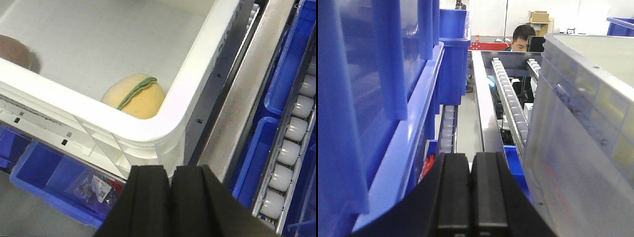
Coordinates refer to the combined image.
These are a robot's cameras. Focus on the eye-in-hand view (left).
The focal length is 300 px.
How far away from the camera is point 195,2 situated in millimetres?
480

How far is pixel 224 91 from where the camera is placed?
1.418 feet

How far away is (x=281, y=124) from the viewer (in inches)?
17.76

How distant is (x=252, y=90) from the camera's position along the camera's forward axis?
427mm

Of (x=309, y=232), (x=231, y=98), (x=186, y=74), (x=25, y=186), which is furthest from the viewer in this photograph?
(x=25, y=186)

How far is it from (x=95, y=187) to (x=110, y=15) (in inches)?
19.97

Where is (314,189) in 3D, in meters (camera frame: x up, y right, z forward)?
(-0.084, 0.186, 0.366)

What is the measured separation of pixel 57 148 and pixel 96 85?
112mm

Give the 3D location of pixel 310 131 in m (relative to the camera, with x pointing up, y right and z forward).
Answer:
(-0.019, 0.219, 0.436)

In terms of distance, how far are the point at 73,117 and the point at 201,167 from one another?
4.84 inches

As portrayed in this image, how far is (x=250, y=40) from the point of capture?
0.470 meters

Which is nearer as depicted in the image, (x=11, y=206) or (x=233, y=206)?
(x=233, y=206)

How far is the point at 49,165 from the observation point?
2.909 ft

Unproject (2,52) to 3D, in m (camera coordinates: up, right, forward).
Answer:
(0.088, -0.206, 0.414)

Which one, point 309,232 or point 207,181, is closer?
point 207,181

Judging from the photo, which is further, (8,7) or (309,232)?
(8,7)

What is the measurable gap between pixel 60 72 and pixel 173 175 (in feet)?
1.356

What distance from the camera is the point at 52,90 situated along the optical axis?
0.203 metres

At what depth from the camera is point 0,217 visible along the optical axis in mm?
950

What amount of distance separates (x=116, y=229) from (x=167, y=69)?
1.352 feet

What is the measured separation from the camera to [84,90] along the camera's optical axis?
468 mm

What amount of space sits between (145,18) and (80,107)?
35.9cm

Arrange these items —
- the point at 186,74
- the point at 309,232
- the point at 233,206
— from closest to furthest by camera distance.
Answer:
the point at 233,206
the point at 186,74
the point at 309,232
